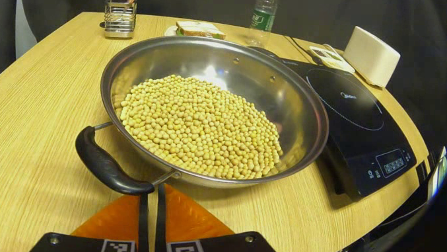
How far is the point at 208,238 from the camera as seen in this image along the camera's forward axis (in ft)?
0.305

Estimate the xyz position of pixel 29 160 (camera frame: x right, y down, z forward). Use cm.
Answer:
(-19.8, 5.6, 15.4)

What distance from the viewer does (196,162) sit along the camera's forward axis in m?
0.221

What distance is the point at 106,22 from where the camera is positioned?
369 mm

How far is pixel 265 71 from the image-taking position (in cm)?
32.0

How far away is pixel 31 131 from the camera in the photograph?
0.177m

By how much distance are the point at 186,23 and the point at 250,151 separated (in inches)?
16.08

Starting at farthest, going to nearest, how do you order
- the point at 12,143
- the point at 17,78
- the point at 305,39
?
the point at 305,39, the point at 17,78, the point at 12,143

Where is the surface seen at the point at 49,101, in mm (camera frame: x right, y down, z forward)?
(-238, -28, 218)

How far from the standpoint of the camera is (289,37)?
0.783 m

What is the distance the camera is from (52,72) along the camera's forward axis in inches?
10.26

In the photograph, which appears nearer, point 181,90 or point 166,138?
point 166,138

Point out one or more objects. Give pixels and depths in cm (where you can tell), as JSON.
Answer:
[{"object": "sandwich", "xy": [199, 29], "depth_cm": 44.6}, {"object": "utensil holder", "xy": [119, 16], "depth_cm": 36.5}, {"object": "pot", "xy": [217, 117], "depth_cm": 27.6}, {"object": "induction cooktop", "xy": [355, 123]}]

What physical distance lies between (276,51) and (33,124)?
62.9cm

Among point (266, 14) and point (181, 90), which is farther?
point (266, 14)

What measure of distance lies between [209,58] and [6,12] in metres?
0.744

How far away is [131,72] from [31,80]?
0.190 metres

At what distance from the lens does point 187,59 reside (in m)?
0.305
